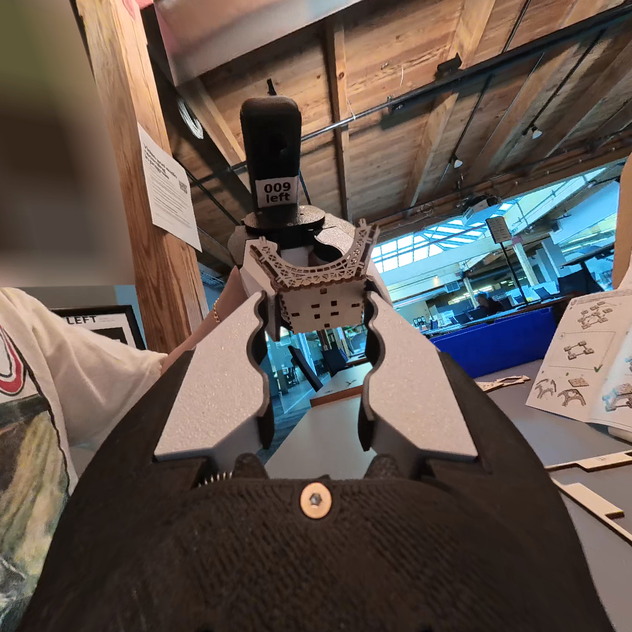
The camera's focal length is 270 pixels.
How far is the spot at pixel column 565, row 4 to the spot at pixel column 24, row 530, in meters? Number only.
Answer:
4.82
hey which is further back, the spot at pixel column 255, row 434 or the spot at pixel column 565, row 4
Answer:
spot at pixel column 565, row 4
Can you see whether the spot at pixel column 276, row 62 or the spot at pixel column 248, row 6 is farther from the camera?
Answer:
spot at pixel column 276, row 62
Which is further off, the spot at pixel column 306, row 122 or the spot at pixel column 24, row 530?
Answer:
spot at pixel column 306, row 122
Tell me how far it is between the spot at pixel column 276, row 62 and the spot at pixel column 306, row 122. (in meters) Number only.
Answer:
0.70
how far away is the spot at pixel column 255, row 434 from the spot at pixel column 254, row 83
(in meters) Number only.
Answer:
3.29
camera to the spot at pixel column 254, row 83 distance pls
(in meters) Number only.
Answer:
2.47
